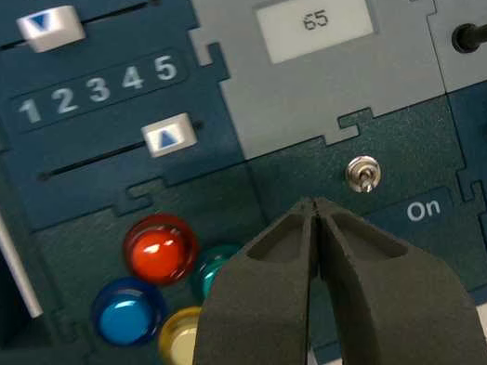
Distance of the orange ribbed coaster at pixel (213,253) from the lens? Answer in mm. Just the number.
no orange ribbed coaster visible

